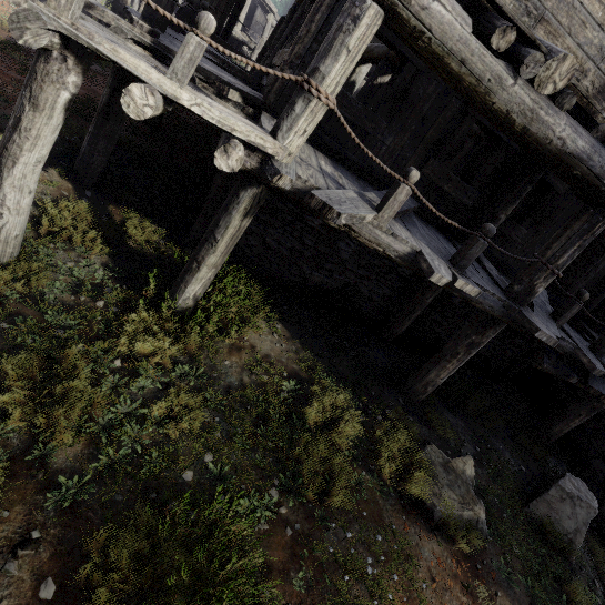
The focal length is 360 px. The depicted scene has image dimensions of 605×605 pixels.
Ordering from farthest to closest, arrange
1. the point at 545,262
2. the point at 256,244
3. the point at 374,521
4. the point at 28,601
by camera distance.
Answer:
the point at 256,244 → the point at 545,262 → the point at 374,521 → the point at 28,601

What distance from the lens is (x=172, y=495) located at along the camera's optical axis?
356cm

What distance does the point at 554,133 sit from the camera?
14.8 feet

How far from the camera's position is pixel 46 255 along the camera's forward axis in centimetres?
484

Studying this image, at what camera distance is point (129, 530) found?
3012 millimetres

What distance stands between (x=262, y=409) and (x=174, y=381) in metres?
1.22

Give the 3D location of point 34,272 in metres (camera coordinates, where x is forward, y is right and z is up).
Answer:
(4.57, -3.56, 0.41)

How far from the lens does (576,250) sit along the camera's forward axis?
5484mm

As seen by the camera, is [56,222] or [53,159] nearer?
[56,222]

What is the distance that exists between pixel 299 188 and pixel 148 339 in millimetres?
2686

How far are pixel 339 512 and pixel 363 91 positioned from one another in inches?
402

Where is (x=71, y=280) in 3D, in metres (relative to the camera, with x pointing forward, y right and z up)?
(4.87, -3.26, 0.32)

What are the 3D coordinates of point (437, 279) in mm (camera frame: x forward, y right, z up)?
(4615, 1725, 311)

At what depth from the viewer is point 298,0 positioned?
1058 centimetres

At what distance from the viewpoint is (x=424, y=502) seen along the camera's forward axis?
199 inches

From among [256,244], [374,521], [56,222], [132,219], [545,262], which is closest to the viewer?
[374,521]

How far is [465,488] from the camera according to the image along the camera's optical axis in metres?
5.34

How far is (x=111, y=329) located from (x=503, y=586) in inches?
237

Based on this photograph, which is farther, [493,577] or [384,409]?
[384,409]

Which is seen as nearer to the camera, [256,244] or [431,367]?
[431,367]

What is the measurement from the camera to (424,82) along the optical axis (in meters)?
5.99

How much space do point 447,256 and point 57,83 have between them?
5469mm

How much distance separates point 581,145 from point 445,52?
2.27m
